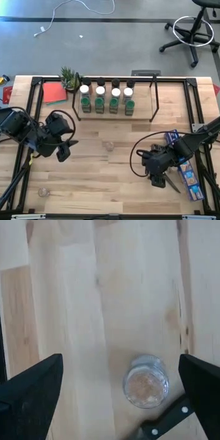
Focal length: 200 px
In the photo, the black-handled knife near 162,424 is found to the right of the gripper.
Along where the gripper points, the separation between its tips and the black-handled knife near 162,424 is 3 inches.
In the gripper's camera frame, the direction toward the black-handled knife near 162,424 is down.
